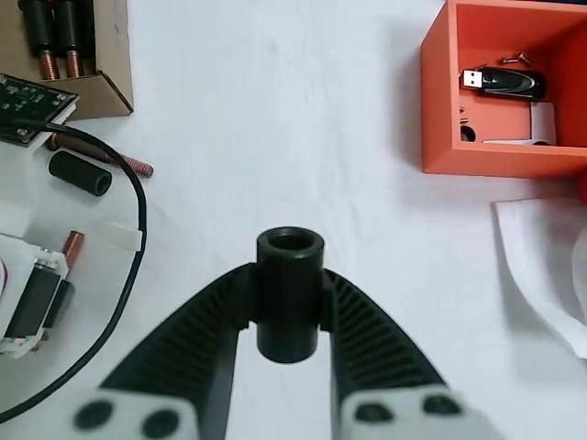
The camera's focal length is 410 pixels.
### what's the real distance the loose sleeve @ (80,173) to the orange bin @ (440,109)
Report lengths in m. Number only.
0.235

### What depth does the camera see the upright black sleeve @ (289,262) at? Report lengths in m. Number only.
0.124

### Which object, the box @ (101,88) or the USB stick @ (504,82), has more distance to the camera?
USB stick

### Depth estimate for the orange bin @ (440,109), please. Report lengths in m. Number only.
0.265

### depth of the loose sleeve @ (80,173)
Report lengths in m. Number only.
0.266

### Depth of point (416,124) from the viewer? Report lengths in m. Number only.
0.299

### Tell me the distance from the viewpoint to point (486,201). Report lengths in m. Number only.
0.290

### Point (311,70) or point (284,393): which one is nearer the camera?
point (284,393)

